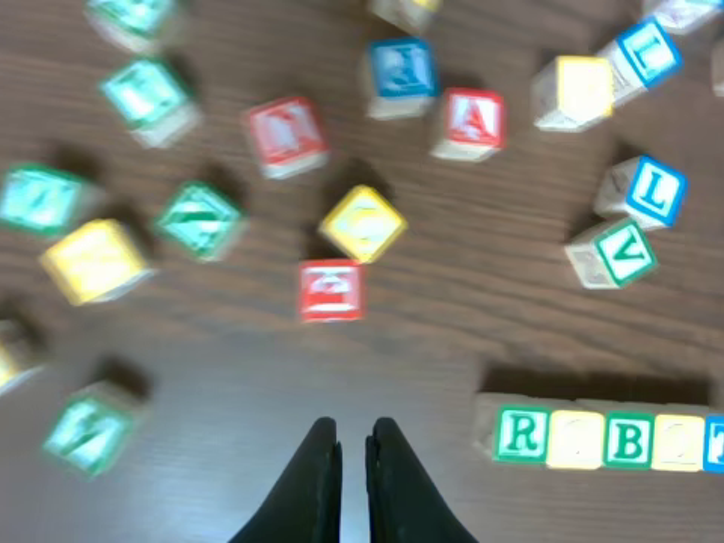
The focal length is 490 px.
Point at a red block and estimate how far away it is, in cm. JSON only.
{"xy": [328, 290], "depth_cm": 24.5}
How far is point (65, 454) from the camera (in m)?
0.228
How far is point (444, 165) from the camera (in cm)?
28.6
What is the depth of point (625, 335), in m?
0.297
